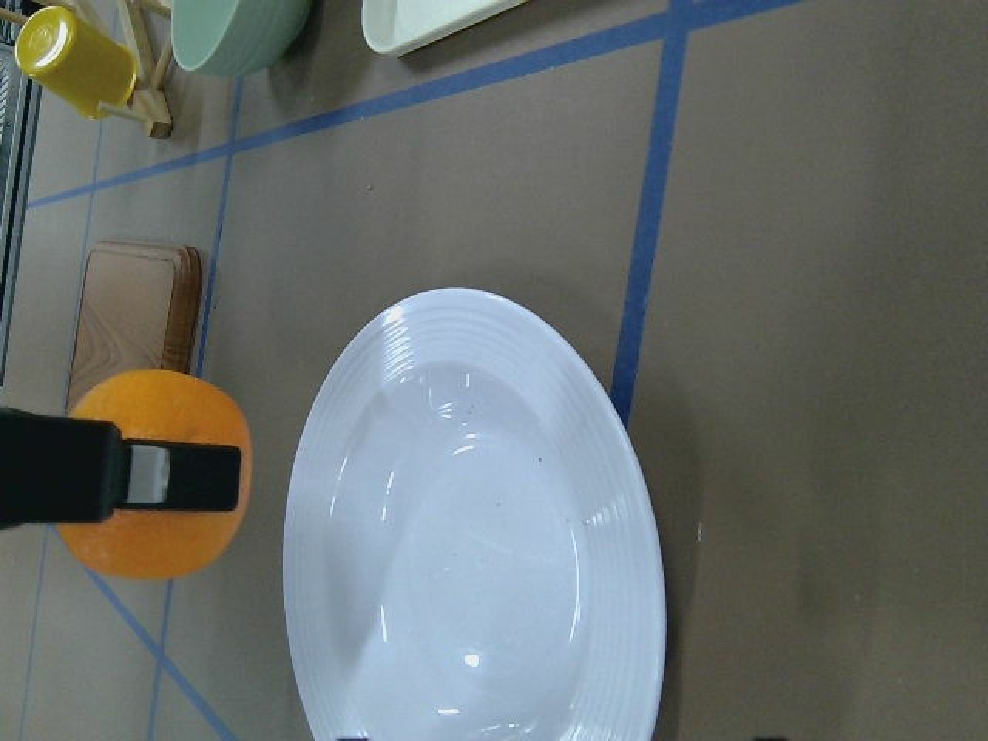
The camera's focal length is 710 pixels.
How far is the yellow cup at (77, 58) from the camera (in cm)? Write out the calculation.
True span ≈ 6.6 cm
Endpoints: (55, 93), (96, 30)
Span in the image = √((96 - 55)² + (93 - 30)²) = 75 px
Depth = focal length × true span / span in the image = 710 × 6.6 / 75 = 62.5 cm
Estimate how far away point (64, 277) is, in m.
0.905
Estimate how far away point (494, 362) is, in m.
0.265
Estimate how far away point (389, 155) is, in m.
0.386
